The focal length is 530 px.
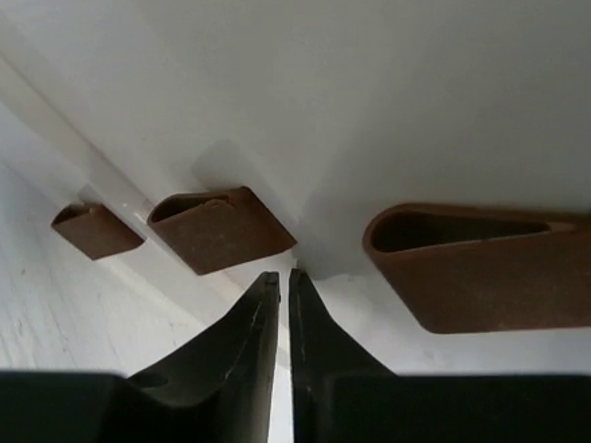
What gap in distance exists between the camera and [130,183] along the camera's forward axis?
0.507 feet

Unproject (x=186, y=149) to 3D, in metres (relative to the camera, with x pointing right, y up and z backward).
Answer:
(-0.026, 0.017, -0.125)

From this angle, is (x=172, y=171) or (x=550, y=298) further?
(x=172, y=171)

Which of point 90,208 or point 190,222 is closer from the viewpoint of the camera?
point 190,222

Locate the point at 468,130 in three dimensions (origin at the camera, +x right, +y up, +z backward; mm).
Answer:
(26, 14, -80)

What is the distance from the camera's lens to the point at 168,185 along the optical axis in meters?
0.143

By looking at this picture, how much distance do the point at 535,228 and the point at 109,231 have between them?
0.144m

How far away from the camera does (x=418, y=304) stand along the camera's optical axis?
0.365 feet

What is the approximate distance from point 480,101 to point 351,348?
0.147 feet

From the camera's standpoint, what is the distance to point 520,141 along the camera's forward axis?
0.250 feet

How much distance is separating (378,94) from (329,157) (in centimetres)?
2.1

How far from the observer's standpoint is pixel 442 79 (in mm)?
75

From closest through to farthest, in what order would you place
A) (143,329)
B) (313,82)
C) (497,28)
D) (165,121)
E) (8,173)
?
(497,28) → (313,82) → (165,121) → (8,173) → (143,329)

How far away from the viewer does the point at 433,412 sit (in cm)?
3.2

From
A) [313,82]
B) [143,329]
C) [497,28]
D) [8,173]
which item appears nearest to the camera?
[497,28]

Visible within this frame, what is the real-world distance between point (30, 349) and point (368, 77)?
0.652 feet

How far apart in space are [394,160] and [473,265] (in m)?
0.024

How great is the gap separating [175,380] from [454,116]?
0.056 m

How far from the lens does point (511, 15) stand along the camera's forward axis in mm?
63

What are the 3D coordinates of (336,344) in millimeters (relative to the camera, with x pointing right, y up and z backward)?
(7, -21, -92)

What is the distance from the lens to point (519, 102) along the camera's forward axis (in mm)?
71

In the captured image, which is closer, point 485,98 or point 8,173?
point 485,98

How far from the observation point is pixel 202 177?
13.1 centimetres
